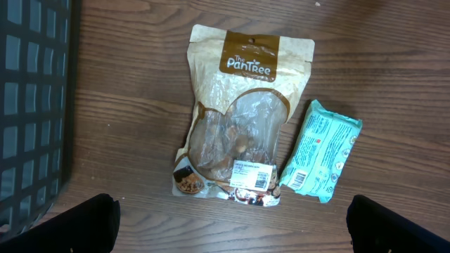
Is the width of the white barcode label at (252,173) above 1.5 centimeters? (Y/N) Answer: Y
Which object is longer along its longest side, the white barcode label at (252,173) or the teal packet? Answer: the teal packet
What depth does the camera see the white barcode label at (252,173) at (centimeters)? Answer: around 28.8 centimeters
I'm wondering how far the teal packet at (330,130) is from the white barcode label at (252,173). [centimeters] Answer: around 11.5 centimeters
Width across the teal packet, please. [centimeters] Answer: around 7.1 centimeters
